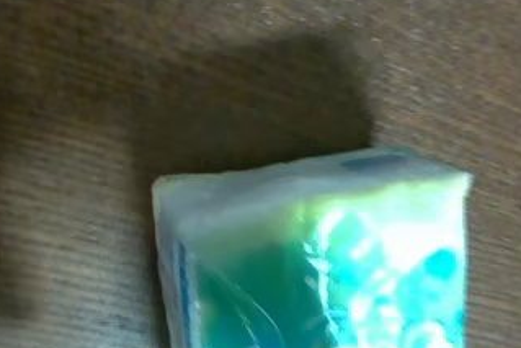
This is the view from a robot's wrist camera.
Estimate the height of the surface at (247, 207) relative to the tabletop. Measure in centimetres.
2.7 cm
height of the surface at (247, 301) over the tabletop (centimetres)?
3.1 cm
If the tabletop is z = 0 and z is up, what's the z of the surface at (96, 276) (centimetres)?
0.0 cm
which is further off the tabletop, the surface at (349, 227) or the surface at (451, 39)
The surface at (349, 227)
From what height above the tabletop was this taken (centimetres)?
10.2 cm
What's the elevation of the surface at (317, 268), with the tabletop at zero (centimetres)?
3.1 cm
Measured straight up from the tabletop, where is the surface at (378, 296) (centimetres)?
3.2 cm
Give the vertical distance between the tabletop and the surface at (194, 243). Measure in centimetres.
2.9 cm
